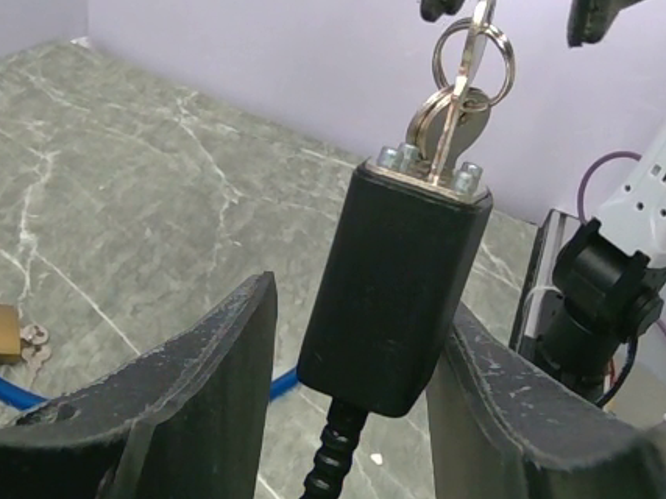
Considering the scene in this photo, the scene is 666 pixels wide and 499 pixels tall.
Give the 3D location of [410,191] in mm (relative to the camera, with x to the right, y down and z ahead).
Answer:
(10, -7, 84)

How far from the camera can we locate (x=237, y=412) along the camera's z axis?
0.364ft

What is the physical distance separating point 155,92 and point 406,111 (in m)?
0.328

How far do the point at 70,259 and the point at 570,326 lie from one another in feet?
1.441

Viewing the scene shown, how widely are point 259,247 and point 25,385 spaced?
25.3 centimetres

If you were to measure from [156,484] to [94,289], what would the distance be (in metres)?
0.541

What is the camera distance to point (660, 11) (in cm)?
69.5

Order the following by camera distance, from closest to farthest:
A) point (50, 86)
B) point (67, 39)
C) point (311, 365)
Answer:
point (311, 365)
point (50, 86)
point (67, 39)

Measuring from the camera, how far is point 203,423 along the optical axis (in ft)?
0.294

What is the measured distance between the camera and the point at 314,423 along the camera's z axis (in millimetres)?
519

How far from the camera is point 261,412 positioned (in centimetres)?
13.4

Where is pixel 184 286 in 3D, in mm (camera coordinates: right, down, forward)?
(-129, 32, 608)

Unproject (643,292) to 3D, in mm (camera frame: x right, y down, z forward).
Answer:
(249, 34, 524)

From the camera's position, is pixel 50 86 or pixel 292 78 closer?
pixel 50 86

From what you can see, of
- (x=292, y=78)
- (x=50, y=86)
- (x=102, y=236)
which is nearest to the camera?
(x=102, y=236)

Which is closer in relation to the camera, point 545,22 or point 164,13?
point 545,22

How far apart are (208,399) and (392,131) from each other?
0.823 meters

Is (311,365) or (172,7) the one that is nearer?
(311,365)

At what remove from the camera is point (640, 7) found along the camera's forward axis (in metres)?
0.700

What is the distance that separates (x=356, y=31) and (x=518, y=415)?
81.6 centimetres

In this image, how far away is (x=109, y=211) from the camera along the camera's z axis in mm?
671

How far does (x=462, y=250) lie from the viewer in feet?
0.280

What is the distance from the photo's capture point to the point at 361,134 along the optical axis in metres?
0.910
